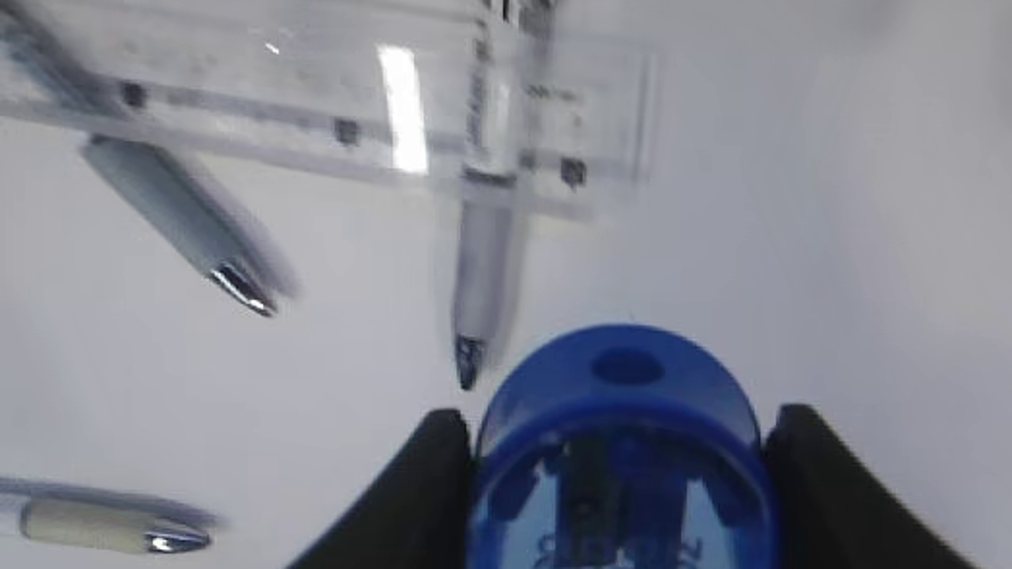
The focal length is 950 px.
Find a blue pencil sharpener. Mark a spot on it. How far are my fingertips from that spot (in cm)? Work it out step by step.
Where the fingertips would meet: at (614, 433), depth ~ 12.1 cm
Blue pencil sharpener: at (622, 521), depth ~ 10.4 cm
Ahead = object depth - fingertip depth = 10.4 - 12.1 = -1.7 cm
Right of the fingertips ~ 0.1 cm
Down from the fingertips ~ 0.6 cm
Straight-line distance = sqrt(ahead**2 + right**2 + down**2) = sqrt((-1.7)**2 + 0.1**2 + 0.6**2) = 1.8 cm
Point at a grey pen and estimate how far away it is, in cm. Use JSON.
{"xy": [136, 169], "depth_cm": 22.4}
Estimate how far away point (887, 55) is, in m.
0.190
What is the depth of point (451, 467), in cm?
9.9
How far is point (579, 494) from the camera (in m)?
0.103
